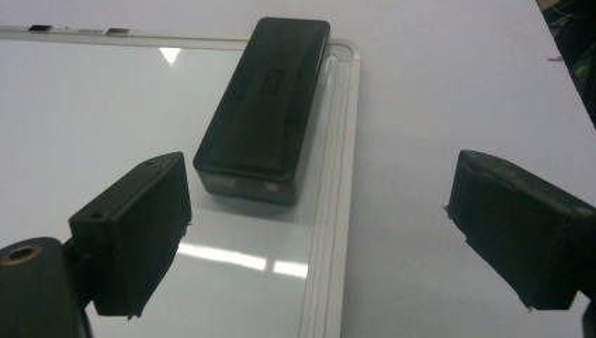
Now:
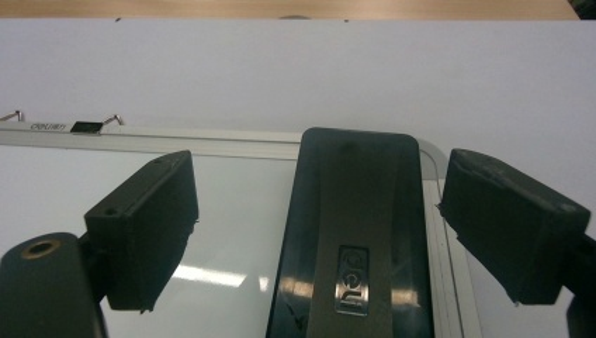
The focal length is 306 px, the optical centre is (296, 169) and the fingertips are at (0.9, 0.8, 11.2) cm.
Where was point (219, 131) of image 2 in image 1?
[210, 34]
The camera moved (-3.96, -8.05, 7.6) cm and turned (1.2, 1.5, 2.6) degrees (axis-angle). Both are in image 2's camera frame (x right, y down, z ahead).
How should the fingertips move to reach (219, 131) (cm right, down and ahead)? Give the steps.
Match in image 1: (210, 34)
Lens distortion: small
Corrected for the turn = (210, 34) rotated by (-1.2, -1.5, -2.6) degrees = (196, 45)
Shift in y = 45 - 131 = -86 px
Pixels from centre = 45 - 169 = -124 px
Depth = (focal length × move down - pixels from centre × move ahead) / shift = (306 × (-8.05) - (-124) × 7.6) / (-86) = (-2463.3 - (-942.4)) / (-86) = -1520.9 / (-86) = 17.7 cm
Right of the camera = (x - centre x) × depth / focal length = (219 - 296) × 17.7 / 306 = -4.5 cm
Down from the camera = (y - centre y) × depth / focal length = (131 - 169) × 17.7 / 306 = -2.2 cm
From the fingertips = (right, down, depth) - fingertips = (-4.5, -2.2, 17.7) - (0.9, 0.8, 11.2) = (-5.4, -3.0, 6.5) cm
Between the fingers? no
